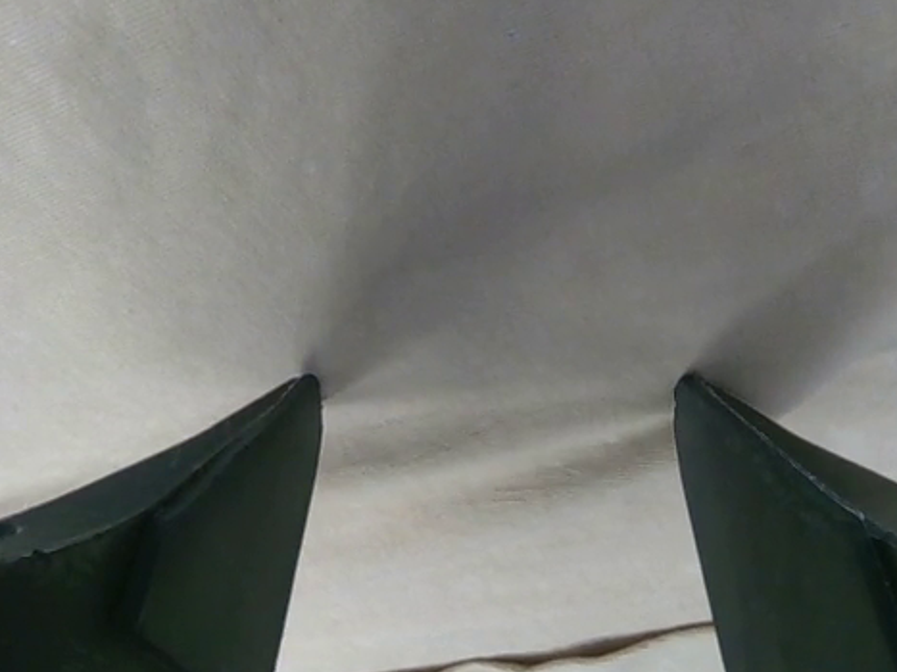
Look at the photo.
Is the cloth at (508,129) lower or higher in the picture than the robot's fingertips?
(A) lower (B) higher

B

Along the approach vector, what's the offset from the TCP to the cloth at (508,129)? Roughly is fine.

1 cm.

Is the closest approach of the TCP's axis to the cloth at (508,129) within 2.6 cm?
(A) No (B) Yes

A

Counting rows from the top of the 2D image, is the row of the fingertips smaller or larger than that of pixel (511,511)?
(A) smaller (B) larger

A

